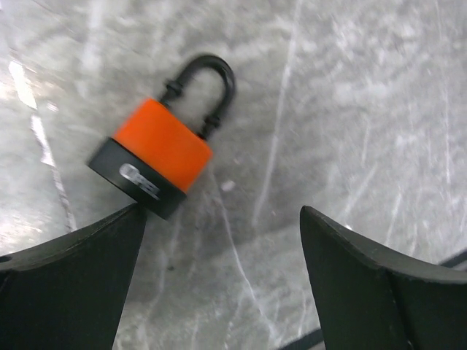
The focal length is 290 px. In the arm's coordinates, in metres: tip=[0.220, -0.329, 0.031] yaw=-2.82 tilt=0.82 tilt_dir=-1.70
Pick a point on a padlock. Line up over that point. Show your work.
Padlock: pixel (155, 157)
Where the gripper would land: (208, 201)
Error right in the image ≈ -0.034 m
Error up in the image ≈ 0.029 m
Image right, in the arm's axes = (cos(yaw), sin(yaw)) = (cos(-2.82), sin(-2.82)) = (-0.949, -0.316)
Image up, in the arm's axes = (-sin(yaw), cos(yaw)) = (0.316, -0.949)
Move = error right · image right + error up · image up = -0.034 · (-0.949, -0.316) + 0.029 · (0.316, -0.949) = (0.041, -0.017) m
Target = tip + move = (0.220, -0.329) + (0.041, -0.017) = (0.261, -0.346) m
Length of the move = √(0.041² + (-0.017)²) = 0.044 m
Already lined up (within 0.02 m)? 0.044 ≥ 0.02, so no
